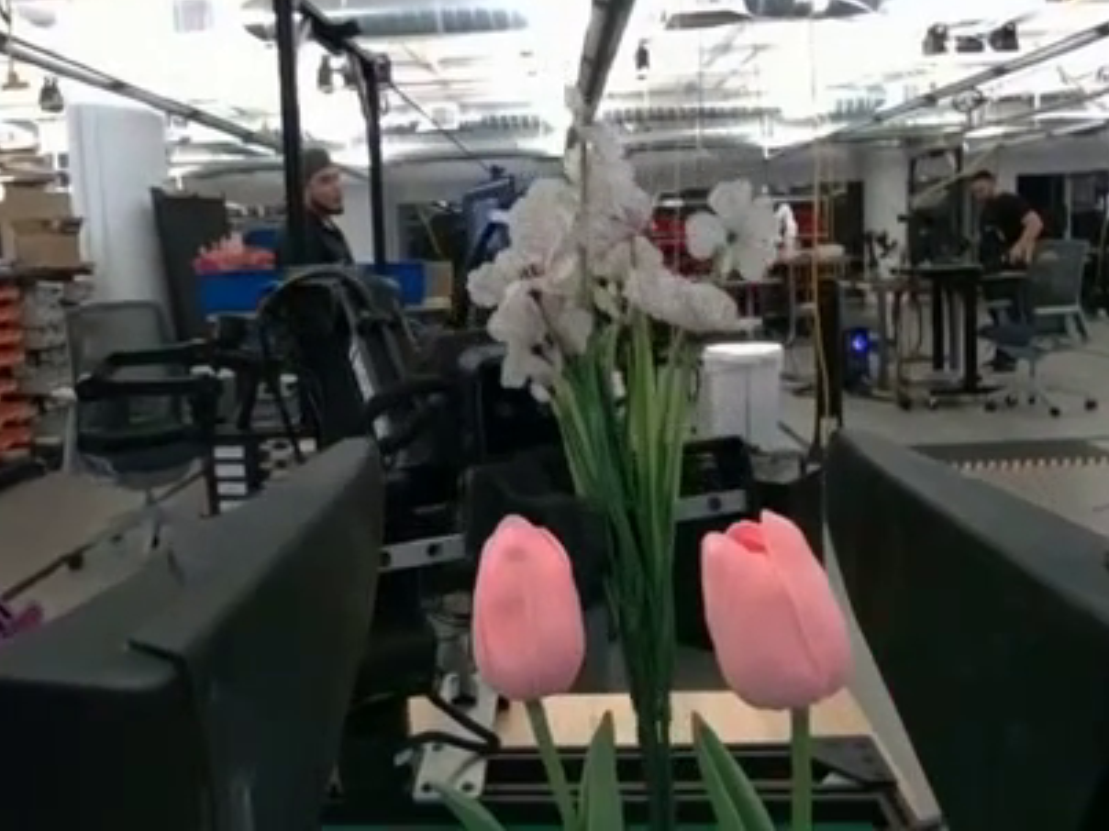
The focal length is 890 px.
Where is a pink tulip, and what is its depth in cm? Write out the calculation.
Position in the image: (774, 614)
Opposite edges: (742, 524), (803, 706)
Apparent span = sqrt((803 - 742)^2 + (706 - 524)^2) = 192 px
Physical span ≈ 4.6 cm
Depth = focal length * physical span / apparent span = 890 * 4.6 / 192 = 21.3 cm
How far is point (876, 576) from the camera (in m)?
0.094
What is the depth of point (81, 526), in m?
3.877
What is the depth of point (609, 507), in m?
0.309
